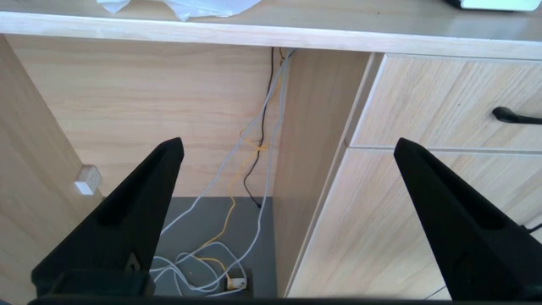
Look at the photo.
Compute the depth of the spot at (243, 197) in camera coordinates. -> 123.7 cm
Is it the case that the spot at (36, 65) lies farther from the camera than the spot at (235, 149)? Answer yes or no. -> No
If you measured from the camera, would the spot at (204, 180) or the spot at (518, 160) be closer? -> The spot at (518, 160)
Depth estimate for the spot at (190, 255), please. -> 108.1 cm
